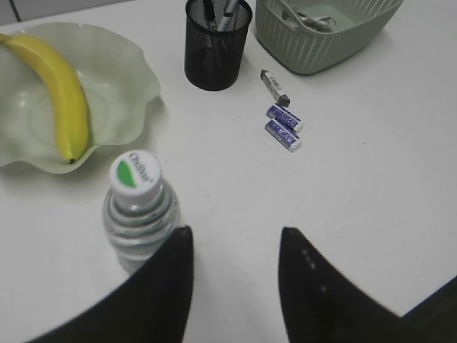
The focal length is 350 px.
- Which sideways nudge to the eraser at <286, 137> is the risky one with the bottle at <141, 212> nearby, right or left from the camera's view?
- left
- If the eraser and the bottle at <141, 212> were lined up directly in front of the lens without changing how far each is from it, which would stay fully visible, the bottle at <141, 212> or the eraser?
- the bottle
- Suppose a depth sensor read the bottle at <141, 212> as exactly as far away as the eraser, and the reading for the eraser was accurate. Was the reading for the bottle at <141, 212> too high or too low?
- too high
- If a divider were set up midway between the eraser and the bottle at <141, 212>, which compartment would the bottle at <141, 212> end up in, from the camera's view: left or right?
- left
